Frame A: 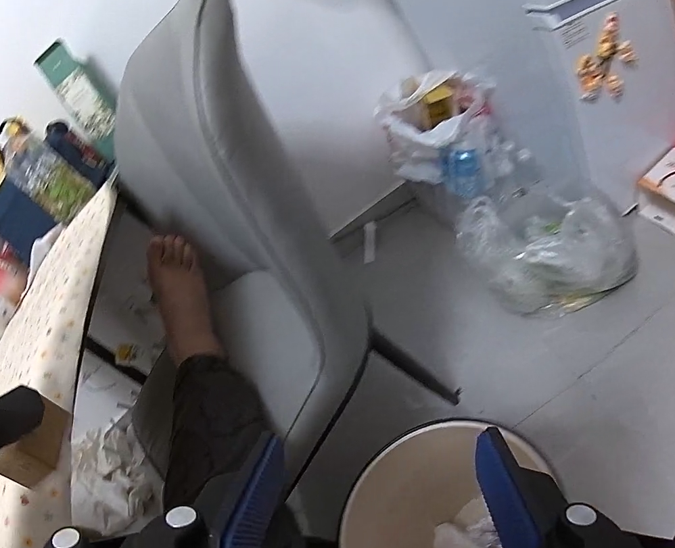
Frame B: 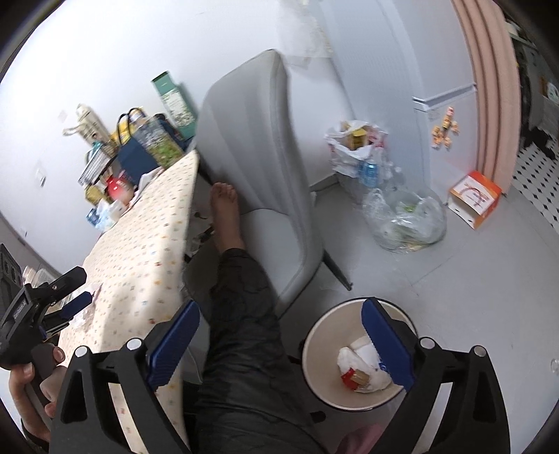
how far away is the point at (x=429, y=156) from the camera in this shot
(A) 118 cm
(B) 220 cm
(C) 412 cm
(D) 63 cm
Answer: D
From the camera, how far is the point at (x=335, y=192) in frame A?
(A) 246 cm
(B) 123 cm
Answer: B
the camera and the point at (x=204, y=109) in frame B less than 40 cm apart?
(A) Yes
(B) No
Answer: B
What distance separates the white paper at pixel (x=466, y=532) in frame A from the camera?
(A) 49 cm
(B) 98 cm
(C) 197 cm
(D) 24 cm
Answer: A
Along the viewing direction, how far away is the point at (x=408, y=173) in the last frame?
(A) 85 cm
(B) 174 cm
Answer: A
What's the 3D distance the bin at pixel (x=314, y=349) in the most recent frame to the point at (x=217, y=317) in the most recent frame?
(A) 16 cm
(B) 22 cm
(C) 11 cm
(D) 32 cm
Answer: B
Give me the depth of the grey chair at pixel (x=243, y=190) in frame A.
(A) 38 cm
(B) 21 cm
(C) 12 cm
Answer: A
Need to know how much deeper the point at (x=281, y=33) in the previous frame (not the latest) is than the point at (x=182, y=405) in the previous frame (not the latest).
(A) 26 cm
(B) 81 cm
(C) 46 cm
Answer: C
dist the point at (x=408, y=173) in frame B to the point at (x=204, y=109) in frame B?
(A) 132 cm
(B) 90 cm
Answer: B
